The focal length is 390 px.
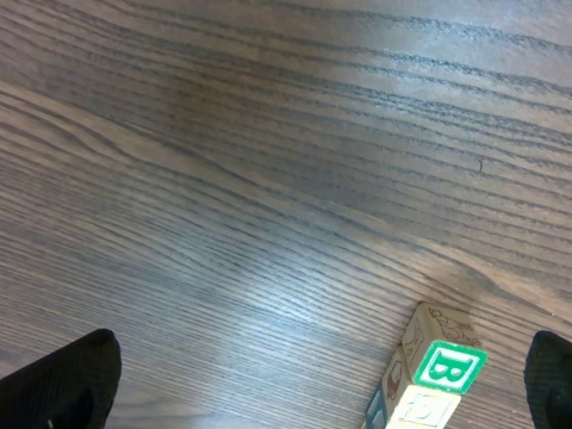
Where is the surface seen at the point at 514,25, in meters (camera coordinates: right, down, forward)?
(0.093, -0.077, 0.150)

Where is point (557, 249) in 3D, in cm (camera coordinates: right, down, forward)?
(13.9, 1.8, 18.6)

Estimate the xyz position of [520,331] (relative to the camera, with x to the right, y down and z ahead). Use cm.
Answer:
(13.2, 6.7, 20.7)

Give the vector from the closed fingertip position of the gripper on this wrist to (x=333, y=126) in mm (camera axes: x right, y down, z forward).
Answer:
(14, -73, 78)

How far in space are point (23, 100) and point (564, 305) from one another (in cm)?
28.8

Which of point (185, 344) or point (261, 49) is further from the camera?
point (185, 344)

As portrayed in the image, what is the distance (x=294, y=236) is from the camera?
197 millimetres

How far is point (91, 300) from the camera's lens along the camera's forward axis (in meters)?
0.22

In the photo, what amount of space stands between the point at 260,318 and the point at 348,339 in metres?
0.05

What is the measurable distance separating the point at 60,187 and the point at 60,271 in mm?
49

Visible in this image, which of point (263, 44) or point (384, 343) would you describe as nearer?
point (263, 44)

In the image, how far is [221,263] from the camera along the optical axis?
0.21 m

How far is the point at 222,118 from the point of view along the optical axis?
17.7 centimetres

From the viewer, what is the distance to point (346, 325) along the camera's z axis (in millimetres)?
216

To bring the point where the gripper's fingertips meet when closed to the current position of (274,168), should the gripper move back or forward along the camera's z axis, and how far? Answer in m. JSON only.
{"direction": "forward", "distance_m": 0.089}

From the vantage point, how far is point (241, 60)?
0.17 m

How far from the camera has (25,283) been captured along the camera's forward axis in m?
0.22

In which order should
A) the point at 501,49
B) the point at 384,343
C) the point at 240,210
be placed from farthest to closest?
the point at 384,343, the point at 240,210, the point at 501,49

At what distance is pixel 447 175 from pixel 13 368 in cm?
27.9

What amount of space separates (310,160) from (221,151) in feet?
0.14

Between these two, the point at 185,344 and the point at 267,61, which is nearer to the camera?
the point at 267,61

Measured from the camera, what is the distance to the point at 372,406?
234 mm

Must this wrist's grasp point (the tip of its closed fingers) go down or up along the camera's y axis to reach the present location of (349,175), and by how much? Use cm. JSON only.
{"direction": "up", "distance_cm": 5.2}

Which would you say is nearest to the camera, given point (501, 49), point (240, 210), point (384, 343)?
point (501, 49)

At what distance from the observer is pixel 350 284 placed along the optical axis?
0.672 feet

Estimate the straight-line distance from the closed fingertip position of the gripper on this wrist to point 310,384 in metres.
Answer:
0.16

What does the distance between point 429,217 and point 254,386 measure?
0.15m
